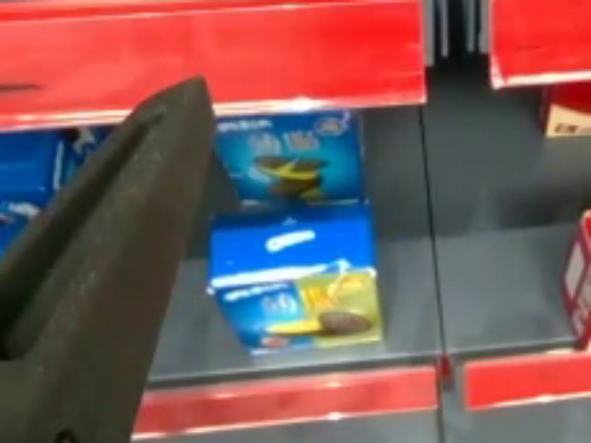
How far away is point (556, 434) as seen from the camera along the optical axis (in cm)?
91.2

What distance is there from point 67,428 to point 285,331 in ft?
1.612

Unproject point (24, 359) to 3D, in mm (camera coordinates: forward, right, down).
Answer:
(85, -24, 12)

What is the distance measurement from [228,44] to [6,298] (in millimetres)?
169

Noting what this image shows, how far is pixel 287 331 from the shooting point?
1.899 ft

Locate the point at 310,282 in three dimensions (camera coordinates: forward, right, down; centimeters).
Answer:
(51.4, 1.1, 3.6)

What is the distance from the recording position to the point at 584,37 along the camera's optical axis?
0.237 metres

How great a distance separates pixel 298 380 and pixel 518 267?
177 mm

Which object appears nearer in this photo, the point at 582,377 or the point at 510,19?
the point at 510,19

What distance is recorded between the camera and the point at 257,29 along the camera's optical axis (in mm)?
246

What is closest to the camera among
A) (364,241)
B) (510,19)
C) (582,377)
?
(510,19)

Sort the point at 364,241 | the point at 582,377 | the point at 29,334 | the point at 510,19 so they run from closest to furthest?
the point at 29,334
the point at 510,19
the point at 364,241
the point at 582,377

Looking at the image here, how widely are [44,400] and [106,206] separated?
2.5 cm

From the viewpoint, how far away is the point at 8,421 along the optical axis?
80mm

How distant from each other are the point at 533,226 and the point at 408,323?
121 mm

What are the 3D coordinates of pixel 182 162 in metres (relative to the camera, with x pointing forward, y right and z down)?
(0.118, -0.014, -0.008)

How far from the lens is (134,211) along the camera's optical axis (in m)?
0.103

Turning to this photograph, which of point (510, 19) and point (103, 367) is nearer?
point (103, 367)

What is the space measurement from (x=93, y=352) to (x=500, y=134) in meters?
0.602

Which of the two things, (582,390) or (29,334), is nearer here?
(29,334)

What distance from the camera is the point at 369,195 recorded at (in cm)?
65.8

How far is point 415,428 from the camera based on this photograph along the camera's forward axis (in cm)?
95.2

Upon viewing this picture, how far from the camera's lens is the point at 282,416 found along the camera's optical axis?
0.638m
